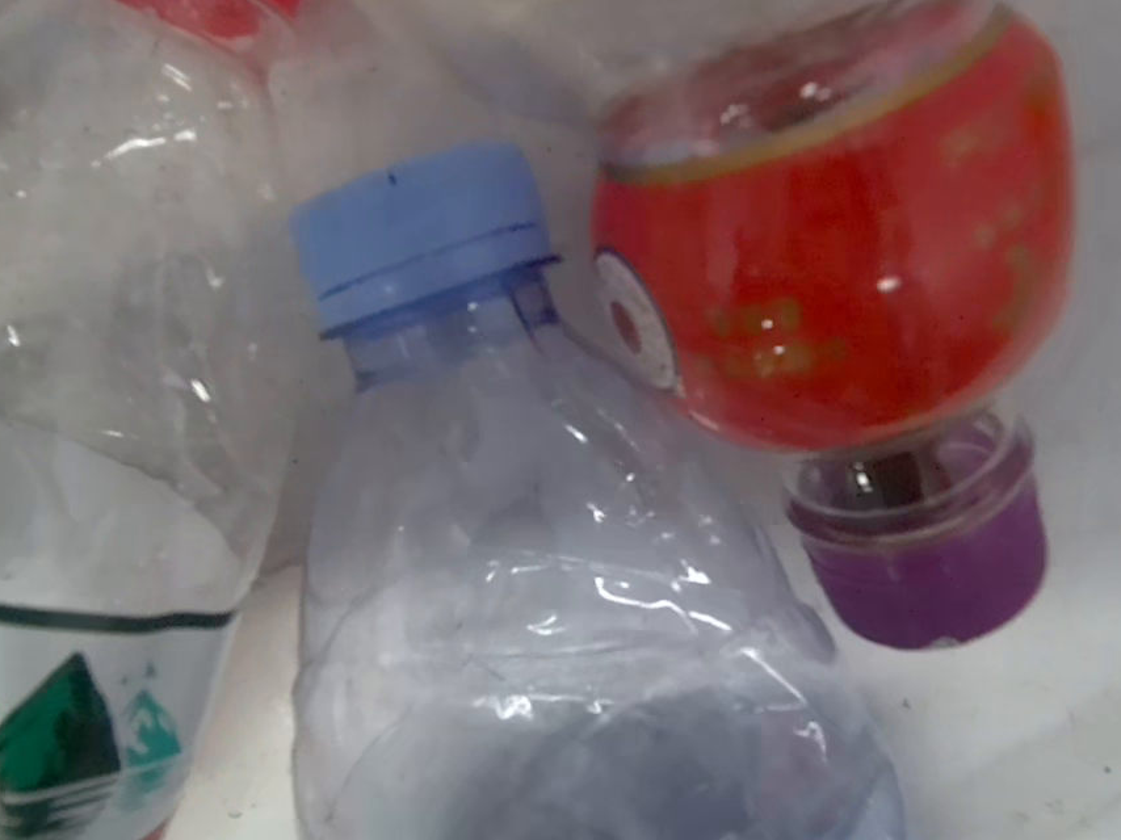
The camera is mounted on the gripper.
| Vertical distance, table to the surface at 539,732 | 0.041 m |
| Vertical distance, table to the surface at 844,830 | 0.037 m |
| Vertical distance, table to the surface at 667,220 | 0.042 m |
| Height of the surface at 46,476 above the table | 0.048 m |
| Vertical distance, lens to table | 0.139 m |
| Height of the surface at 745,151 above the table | 0.045 m |
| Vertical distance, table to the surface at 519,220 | 0.033 m |
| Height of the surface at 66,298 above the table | 0.039 m |
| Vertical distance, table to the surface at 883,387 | 0.046 m |
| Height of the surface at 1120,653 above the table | 0.000 m |
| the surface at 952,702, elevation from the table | 0.000 m |
